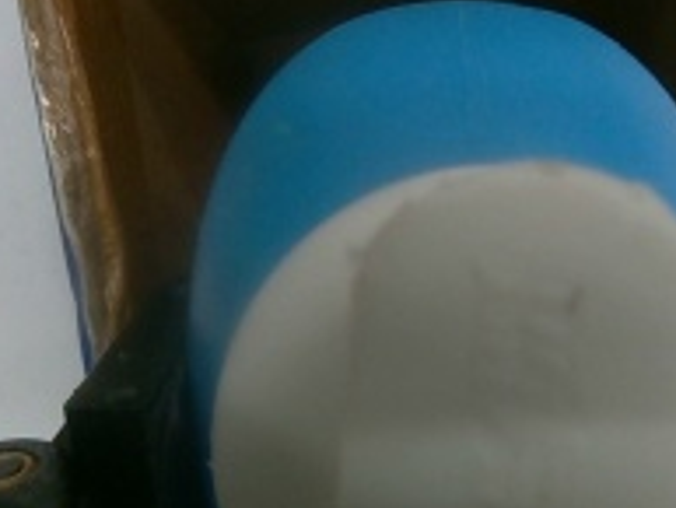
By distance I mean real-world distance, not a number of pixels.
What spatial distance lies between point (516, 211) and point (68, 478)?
0.05 m

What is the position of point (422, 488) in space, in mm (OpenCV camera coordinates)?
(7, 18, 59)

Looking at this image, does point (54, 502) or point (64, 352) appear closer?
point (54, 502)

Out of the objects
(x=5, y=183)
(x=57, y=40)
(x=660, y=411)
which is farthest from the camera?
(x=5, y=183)

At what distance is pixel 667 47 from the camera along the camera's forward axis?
12.4 centimetres

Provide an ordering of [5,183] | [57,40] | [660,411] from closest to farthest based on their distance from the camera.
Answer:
[660,411], [57,40], [5,183]

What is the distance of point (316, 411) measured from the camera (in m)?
0.06

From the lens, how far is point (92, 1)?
108mm

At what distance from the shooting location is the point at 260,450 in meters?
0.06

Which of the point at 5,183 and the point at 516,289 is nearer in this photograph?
the point at 516,289

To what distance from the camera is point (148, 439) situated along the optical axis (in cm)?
7.0

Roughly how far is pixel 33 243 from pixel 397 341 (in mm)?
231

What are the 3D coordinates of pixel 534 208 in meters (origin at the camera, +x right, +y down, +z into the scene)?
(0.016, -0.004, 0.060)

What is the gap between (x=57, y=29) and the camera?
0.10 meters

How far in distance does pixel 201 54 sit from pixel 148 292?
0.327 feet

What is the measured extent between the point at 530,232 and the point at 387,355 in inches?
0.59

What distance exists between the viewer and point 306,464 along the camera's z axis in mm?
61

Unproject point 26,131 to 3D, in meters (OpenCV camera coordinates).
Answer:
(-0.106, -0.041, 0.261)

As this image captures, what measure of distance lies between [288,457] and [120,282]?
1.60 inches

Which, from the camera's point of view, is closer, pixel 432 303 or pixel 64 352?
pixel 432 303

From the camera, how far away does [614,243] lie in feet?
0.20

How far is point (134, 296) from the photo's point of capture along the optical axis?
0.09 meters

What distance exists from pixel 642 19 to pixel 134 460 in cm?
11.5
